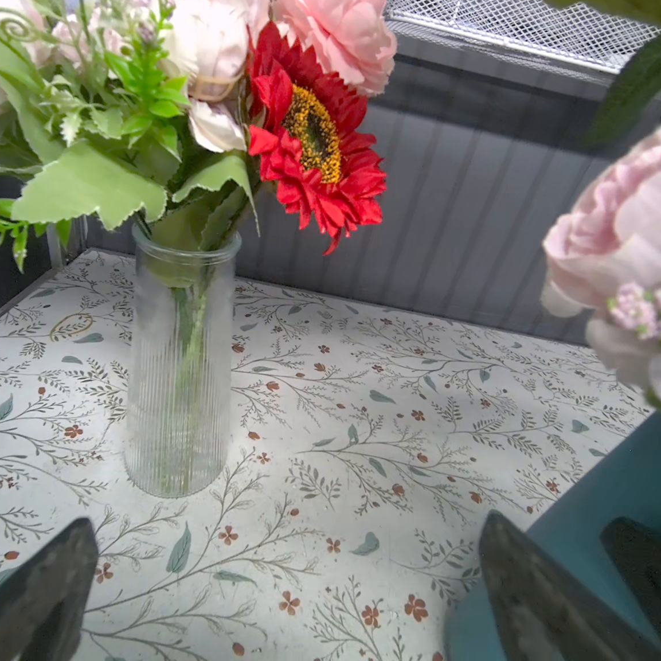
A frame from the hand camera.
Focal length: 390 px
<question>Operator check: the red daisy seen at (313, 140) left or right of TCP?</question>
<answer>right</answer>
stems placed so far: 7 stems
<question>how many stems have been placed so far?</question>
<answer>7 stems have been placed so far.</answer>
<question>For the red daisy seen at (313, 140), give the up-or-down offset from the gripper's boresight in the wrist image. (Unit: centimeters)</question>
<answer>7.6 centimeters up</answer>
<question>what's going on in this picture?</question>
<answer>a ribbed clear vase of pink, white and red flowers stands on a white surface with a leafy floral print, with more pale pink petals and a teal object off to the right.</answer>
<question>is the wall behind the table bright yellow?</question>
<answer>no, it's grey</answer>
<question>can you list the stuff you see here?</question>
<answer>flowers, a clear vase, a floral-print surface, a grey panelled wall, white mesh, a teal object, gripper fingers</answer>
